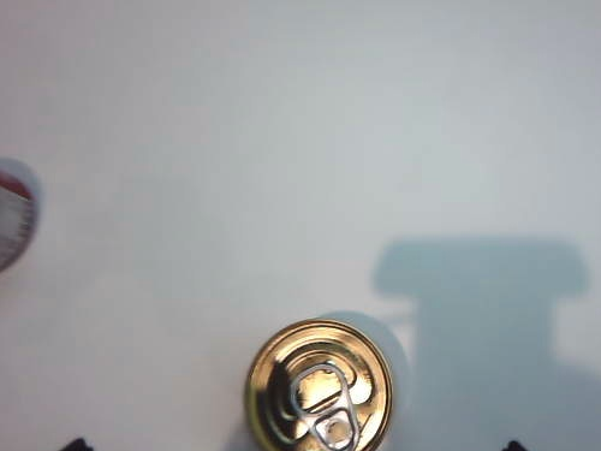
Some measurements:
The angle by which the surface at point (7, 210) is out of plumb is 3 degrees.
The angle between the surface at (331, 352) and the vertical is 89 degrees.
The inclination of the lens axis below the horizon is 70 degrees.
